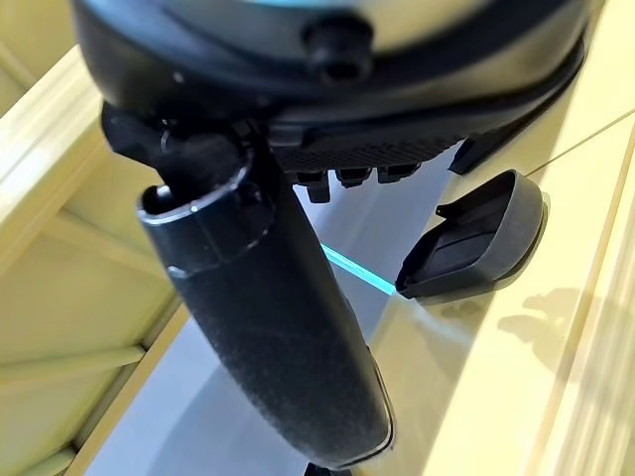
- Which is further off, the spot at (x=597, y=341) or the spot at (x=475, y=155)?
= spot at (x=475, y=155)
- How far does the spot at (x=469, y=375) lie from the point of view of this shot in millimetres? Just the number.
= 295
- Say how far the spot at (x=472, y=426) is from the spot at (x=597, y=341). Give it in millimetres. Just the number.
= 119
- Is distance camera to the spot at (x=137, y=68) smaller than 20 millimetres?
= no
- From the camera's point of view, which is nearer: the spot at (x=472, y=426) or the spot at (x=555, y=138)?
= spot at (x=472, y=426)
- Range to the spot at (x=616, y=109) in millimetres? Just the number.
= 307
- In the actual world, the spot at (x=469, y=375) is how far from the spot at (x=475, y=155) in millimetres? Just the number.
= 443
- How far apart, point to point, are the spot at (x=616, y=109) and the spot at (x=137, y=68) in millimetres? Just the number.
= 441
